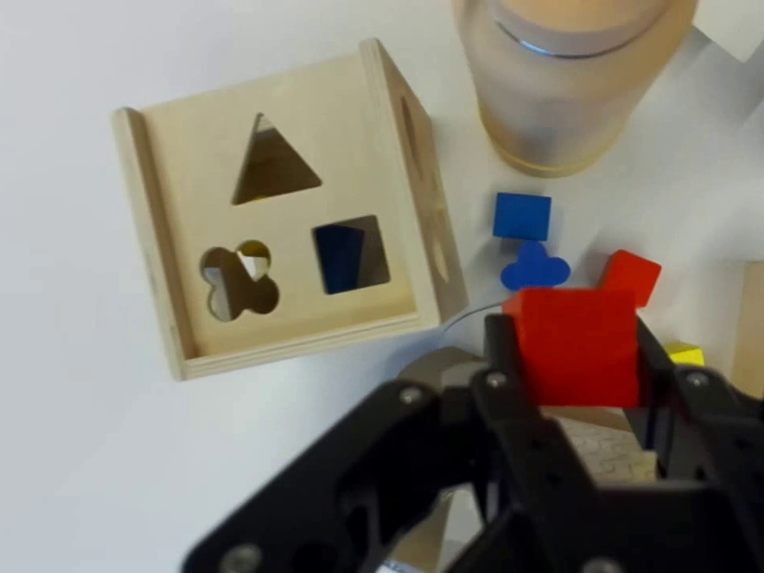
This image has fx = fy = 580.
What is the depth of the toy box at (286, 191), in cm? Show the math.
Real size ≈ 13.7 cm
Edges: (260, 79), (324, 348)
Size in the image = √((324 - 260)² + (348 - 79)²) = 277 px
Depth = focal length × real size / size in the image = 580 × 13.7 / 277 = 28.7 cm
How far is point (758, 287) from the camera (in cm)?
37.5
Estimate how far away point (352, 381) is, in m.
0.426
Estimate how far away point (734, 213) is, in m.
0.394
